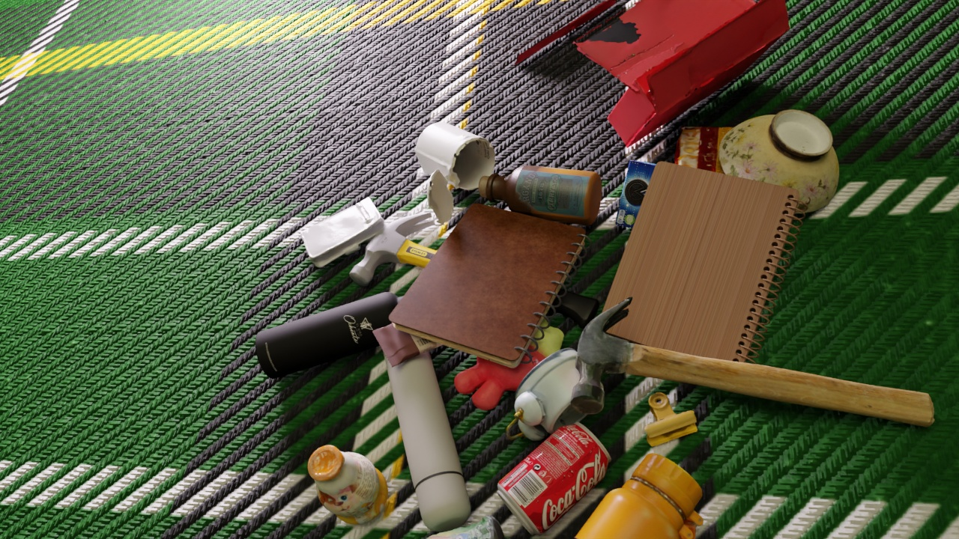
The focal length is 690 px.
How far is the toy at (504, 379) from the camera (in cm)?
77.0
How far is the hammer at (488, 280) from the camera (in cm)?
86.6
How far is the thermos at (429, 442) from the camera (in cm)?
74.4
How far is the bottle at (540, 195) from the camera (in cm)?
89.3
